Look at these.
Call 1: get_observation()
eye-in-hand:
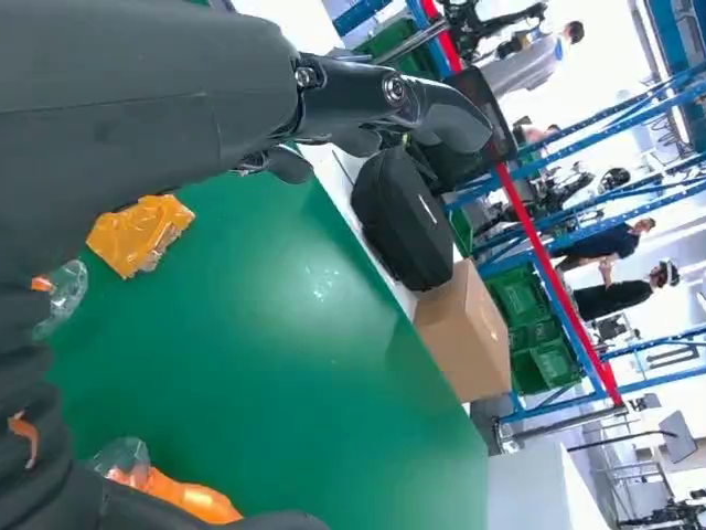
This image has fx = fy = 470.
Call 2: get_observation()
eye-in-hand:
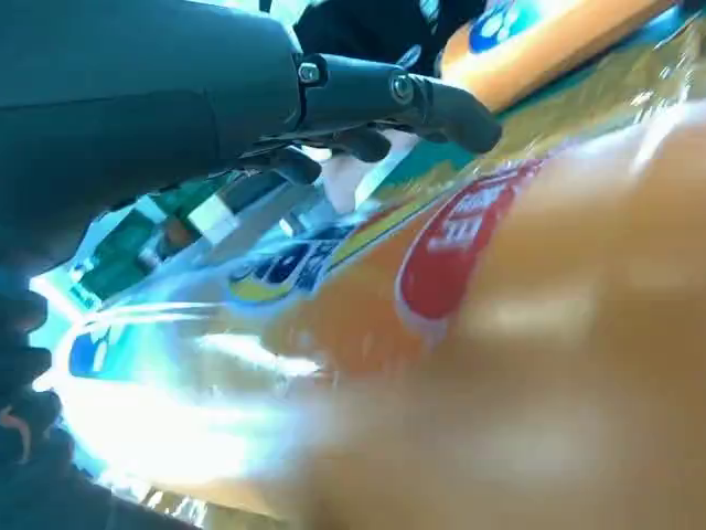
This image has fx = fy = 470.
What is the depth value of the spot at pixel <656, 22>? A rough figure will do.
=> about 0.31 metres
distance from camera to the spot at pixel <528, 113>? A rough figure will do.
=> about 0.36 metres
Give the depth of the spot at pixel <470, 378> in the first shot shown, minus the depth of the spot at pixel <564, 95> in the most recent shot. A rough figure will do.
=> 0.59 metres
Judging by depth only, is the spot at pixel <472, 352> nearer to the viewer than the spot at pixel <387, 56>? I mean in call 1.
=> yep
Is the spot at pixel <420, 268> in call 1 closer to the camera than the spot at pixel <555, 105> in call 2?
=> nope
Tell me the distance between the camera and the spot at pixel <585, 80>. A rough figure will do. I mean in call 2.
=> about 0.33 metres
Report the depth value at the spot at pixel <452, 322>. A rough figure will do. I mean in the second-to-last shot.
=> about 0.88 metres
